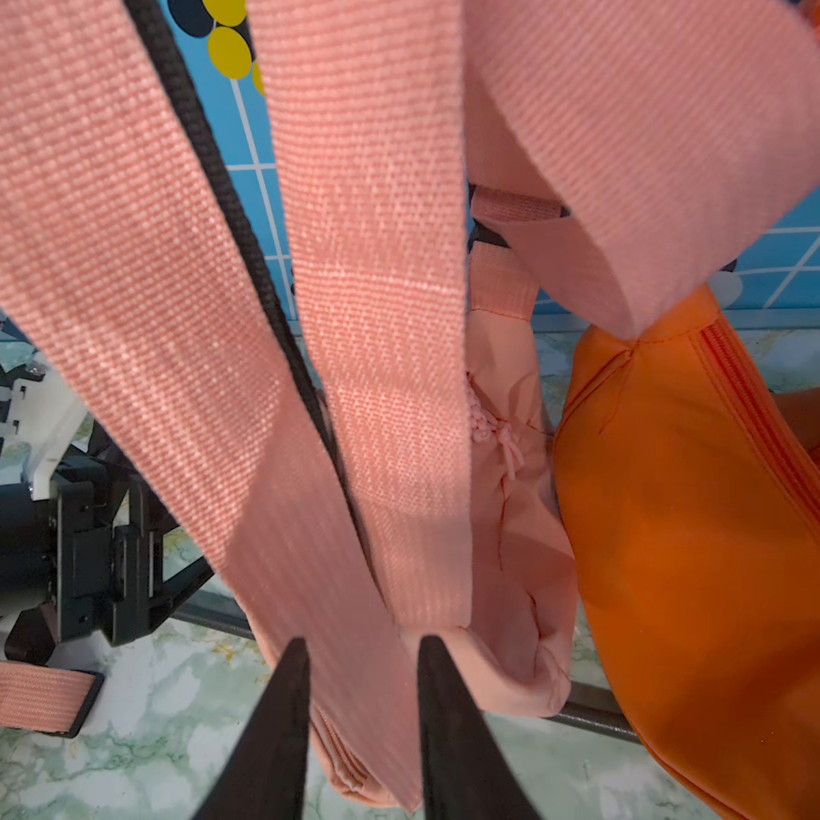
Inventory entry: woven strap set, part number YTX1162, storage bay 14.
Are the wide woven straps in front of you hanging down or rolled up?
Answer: The wide woven straps are hanging down.
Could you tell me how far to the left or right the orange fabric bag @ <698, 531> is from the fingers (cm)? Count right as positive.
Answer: 18.5
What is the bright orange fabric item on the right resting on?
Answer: A marbled green-and-white surface
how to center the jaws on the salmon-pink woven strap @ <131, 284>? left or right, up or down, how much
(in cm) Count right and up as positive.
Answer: -3.6, 7.1
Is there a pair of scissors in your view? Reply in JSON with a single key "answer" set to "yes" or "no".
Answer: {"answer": "no"}
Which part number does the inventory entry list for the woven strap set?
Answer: The woven strap set is listed under part number YTX1162.
